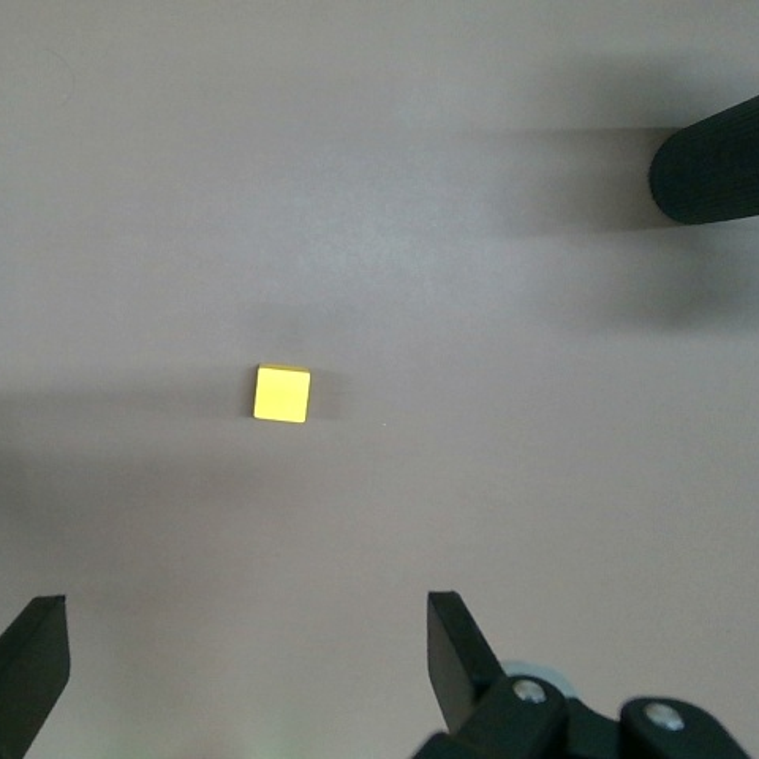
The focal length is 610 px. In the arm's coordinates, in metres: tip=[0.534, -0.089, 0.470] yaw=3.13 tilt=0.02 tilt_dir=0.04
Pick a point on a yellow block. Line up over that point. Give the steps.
Yellow block: at (282, 386)
Going straight down, the gripper lands at: (283, 392)
Error right in the picture ≈ -0.001 m
Error up in the picture ≈ 0.006 m
Picture right, in the arm's axes = (cos(yaw), sin(yaw)) = (cos(3.13), sin(3.13)) = (-1.000, 0.012)
Picture up, in the arm's axes = (-sin(yaw), cos(yaw)) = (-0.012, -1.000)
Move = error right × picture right + error up × picture up = -0.001 × (-1.000, 0.012) + 0.006 × (-0.012, -1.000) = (0.001, -0.006) m
Target = tip + move = (0.534, -0.089) + (0.001, -0.006) = (0.535, -0.095) m
Distance to move = √(0.001² + (-0.006)²) = 0.006 m
Lined up to begin with (within 0.02 m)? 0.006 < 0.02, so yes
